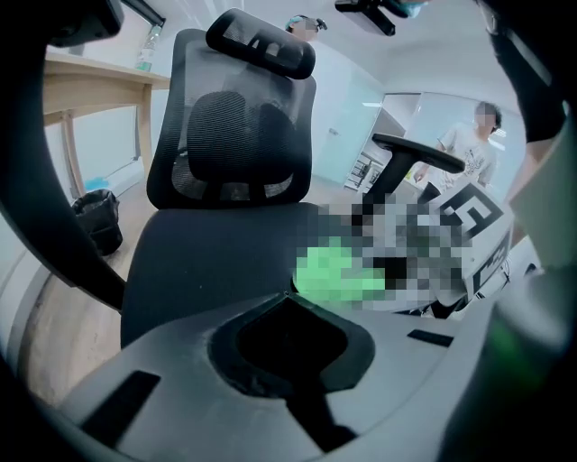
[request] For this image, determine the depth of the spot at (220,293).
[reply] 0.134 m
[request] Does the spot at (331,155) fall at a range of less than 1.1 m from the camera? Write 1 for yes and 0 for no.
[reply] 0
